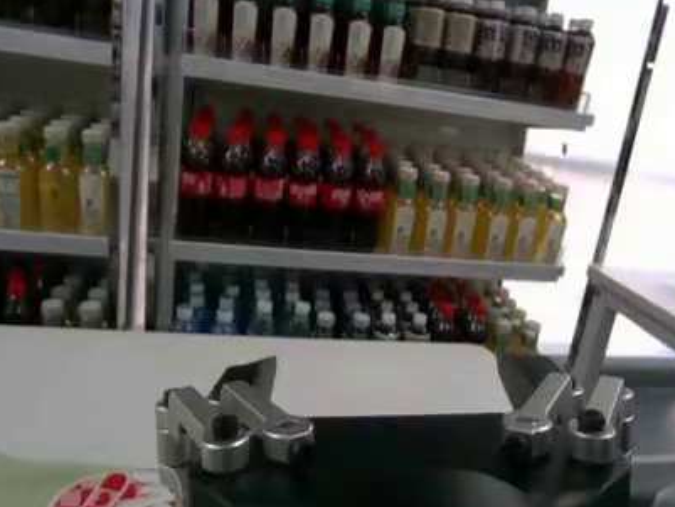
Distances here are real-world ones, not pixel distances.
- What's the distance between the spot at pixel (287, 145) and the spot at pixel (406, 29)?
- Somewhere around 35.2 centimetres.
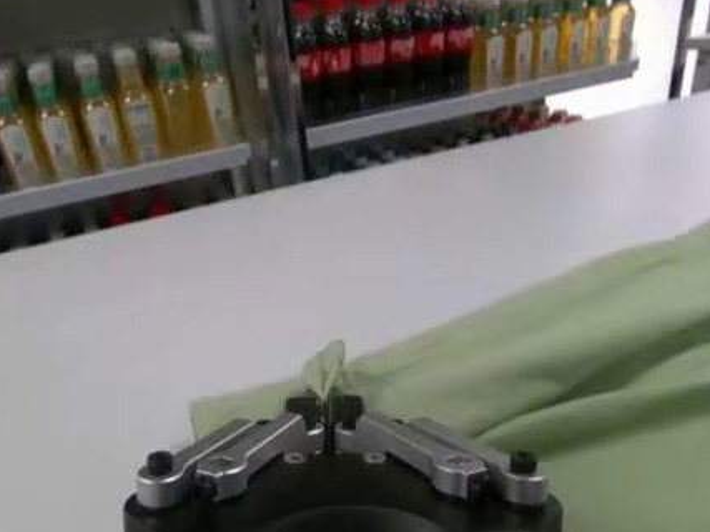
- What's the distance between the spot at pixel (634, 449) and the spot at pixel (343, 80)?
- Somewhere around 97.7 centimetres.
